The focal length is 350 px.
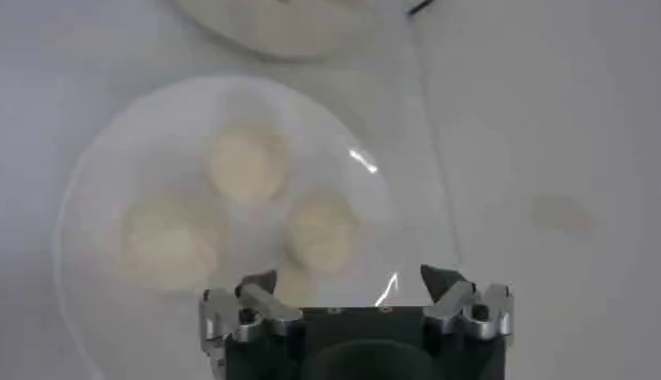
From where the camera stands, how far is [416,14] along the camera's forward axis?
56.2 cm

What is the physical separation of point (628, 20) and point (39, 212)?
533 millimetres

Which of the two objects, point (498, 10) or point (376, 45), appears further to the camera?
point (376, 45)

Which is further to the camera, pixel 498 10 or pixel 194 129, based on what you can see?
pixel 498 10

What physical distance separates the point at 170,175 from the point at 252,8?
0.612ft

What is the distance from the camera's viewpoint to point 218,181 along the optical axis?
325mm

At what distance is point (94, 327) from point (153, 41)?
0.256 metres

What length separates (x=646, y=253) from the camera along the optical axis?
312 mm

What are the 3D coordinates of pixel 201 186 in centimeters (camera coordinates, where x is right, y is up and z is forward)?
(-11.6, 0.3, 31.6)

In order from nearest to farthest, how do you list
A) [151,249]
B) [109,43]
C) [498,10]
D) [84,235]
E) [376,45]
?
[84,235] < [151,249] < [109,43] < [498,10] < [376,45]

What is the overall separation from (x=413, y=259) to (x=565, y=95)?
24.8 cm

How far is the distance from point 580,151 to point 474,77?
0.560 ft

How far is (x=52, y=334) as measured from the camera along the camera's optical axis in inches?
9.47

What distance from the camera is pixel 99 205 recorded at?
10.30 inches

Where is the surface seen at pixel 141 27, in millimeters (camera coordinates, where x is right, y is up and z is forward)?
(-180, 155, 333)

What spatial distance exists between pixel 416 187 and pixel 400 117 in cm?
10.1

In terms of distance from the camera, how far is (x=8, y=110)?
0.866ft

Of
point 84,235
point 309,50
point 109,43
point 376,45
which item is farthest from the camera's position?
point 376,45

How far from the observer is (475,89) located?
1.532 ft

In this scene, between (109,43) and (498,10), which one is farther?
(498,10)

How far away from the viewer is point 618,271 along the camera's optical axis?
1.078ft

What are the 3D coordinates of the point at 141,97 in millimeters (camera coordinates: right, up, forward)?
(-171, 84, 316)

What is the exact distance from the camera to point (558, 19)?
0.380 metres
